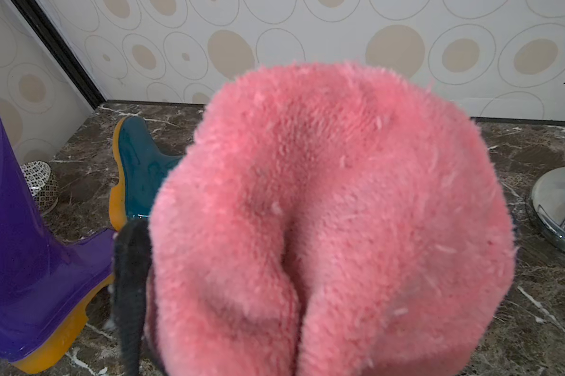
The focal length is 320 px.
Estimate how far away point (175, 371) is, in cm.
7.0
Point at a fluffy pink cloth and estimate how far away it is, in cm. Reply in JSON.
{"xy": [331, 226], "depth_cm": 7.4}
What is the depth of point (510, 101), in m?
0.58
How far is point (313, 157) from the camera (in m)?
0.07
